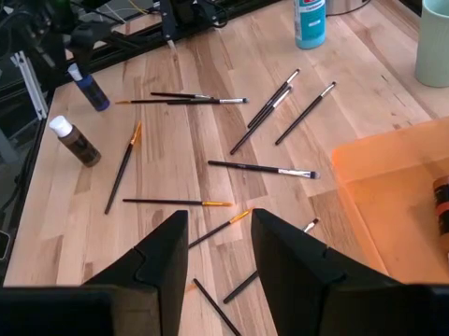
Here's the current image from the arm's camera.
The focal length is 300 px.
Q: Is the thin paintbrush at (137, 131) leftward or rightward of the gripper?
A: The thin paintbrush at (137, 131)? left.
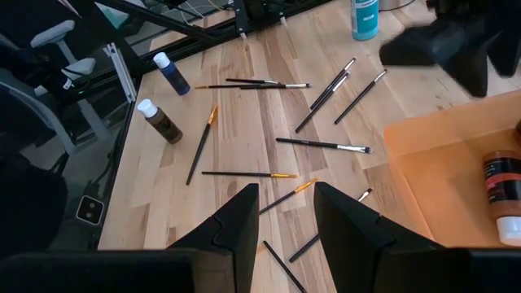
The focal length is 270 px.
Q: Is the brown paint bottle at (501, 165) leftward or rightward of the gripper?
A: The brown paint bottle at (501, 165)? right.
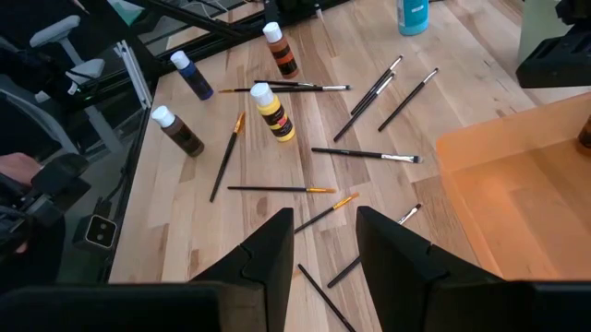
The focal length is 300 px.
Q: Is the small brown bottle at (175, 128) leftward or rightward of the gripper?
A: The small brown bottle at (175, 128)? left.
